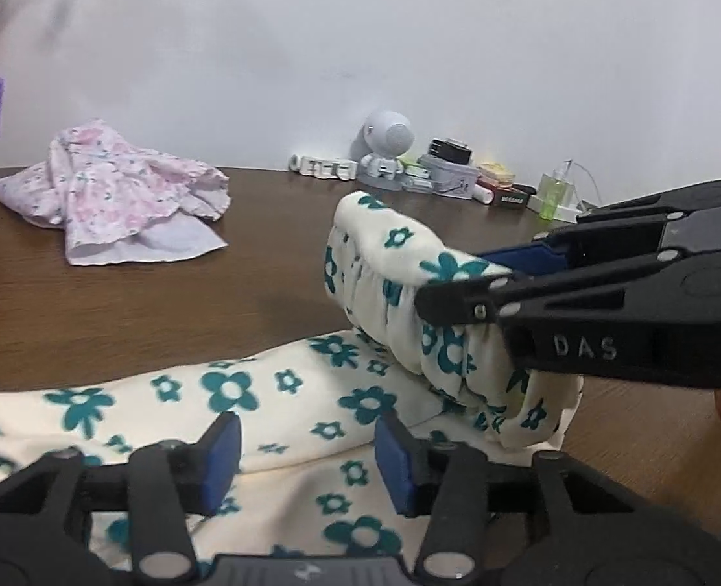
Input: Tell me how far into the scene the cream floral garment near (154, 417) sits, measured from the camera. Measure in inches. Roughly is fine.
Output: The cream floral garment near (154, 417) sits about 8 in away.
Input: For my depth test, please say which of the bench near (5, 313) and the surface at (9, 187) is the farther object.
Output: I think the surface at (9, 187).
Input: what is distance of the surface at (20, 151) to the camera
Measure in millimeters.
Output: About 538 mm from the camera.
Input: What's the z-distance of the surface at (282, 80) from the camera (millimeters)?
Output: I'd estimate 712 mm.
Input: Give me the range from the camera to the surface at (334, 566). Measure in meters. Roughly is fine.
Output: Maybe 0.06 m.
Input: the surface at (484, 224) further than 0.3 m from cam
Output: Yep.
